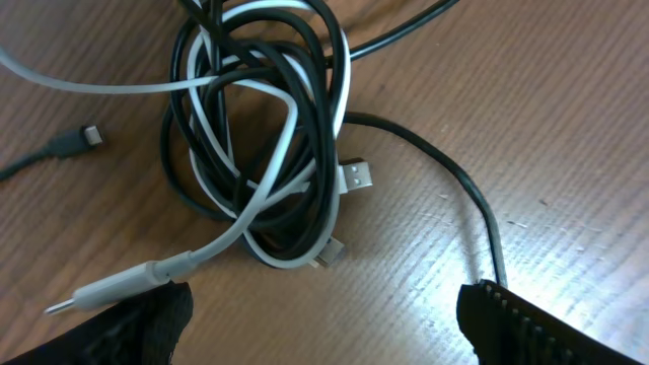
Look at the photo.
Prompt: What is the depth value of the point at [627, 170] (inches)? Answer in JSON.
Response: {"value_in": 6.1}

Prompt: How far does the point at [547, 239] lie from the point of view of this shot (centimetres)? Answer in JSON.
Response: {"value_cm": 15.8}

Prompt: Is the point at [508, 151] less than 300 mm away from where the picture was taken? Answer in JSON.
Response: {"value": true}

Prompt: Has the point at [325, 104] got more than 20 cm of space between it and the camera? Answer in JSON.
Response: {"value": false}

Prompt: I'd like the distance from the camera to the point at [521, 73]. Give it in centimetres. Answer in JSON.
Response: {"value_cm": 15.5}

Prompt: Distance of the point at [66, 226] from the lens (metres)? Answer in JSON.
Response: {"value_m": 0.169}

